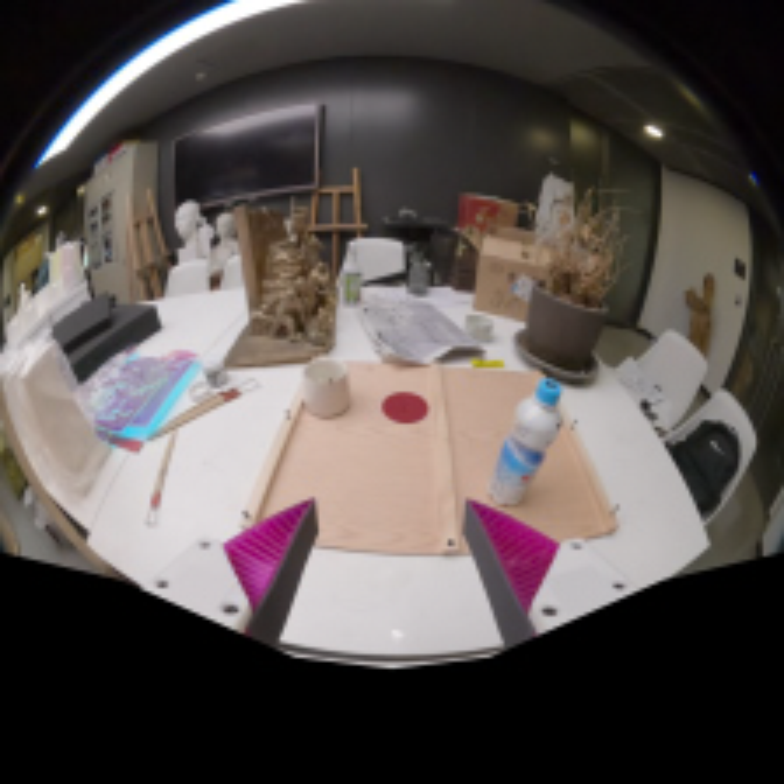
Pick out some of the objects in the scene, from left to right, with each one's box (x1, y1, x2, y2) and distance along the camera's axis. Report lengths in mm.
1. white chair: [164, 259, 210, 298]; 1671 mm
2. white chair: [220, 256, 245, 290]; 1658 mm
3. white cup: [301, 357, 350, 420]; 520 mm
4. clear plastic water bottle: [343, 245, 360, 304]; 958 mm
5. white chair: [350, 238, 406, 284]; 1895 mm
6. newspaper: [360, 294, 483, 364]; 863 mm
7. red round coaster: [382, 392, 427, 424]; 592 mm
8. white cup: [466, 315, 494, 343]; 816 mm
9. cardboard box: [472, 228, 550, 322]; 905 mm
10. clear plastic water bottle: [490, 378, 560, 508]; 321 mm
11. brown potted dried plant: [525, 189, 626, 371]; 630 mm

